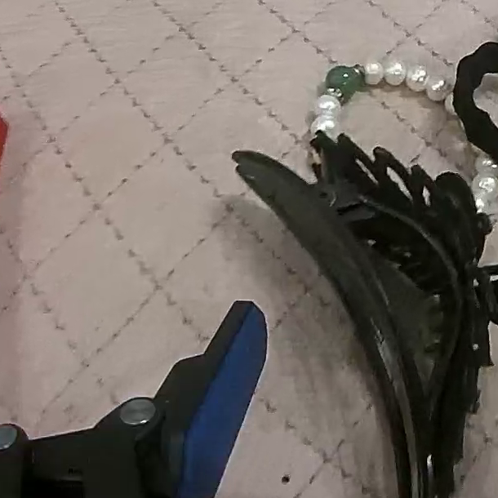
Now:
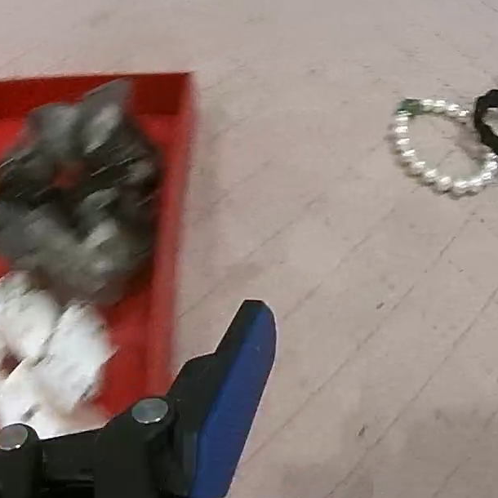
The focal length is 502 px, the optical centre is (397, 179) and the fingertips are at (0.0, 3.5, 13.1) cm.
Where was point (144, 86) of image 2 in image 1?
out of view
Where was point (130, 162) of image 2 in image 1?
out of view
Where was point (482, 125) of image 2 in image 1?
[473, 108]
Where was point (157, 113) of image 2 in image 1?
out of view
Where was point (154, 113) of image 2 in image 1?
out of view
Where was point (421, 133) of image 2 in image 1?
[365, 125]
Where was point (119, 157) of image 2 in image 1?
out of view
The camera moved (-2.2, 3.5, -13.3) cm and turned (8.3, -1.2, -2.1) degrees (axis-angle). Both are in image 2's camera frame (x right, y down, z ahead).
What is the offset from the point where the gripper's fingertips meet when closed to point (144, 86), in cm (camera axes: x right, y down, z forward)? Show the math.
Same point in image 1: out of view, so can't triangulate
Depth by eye ~ 25.7 cm
Right of the camera ~ -14.4 cm
Down from the camera ~ -5.3 cm
Offset = (right, down, depth) - fingertips = (-14.4, -5.3, 25.7) - (0.0, 3.5, 13.1) = (-14.4, -8.8, 12.6) cm
Between the fingers? no
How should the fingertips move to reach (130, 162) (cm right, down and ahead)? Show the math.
Same point in image 1: out of view, so can't triangulate
Depth by eye ~ 21.0 cm
Right of the camera ~ -12.4 cm
Down from the camera ~ -0.8 cm
Offset = (right, down, depth) - fingertips = (-12.4, -0.8, 21.0) - (0.0, 3.5, 13.1) = (-12.4, -4.3, 7.9) cm
Between the fingers? no
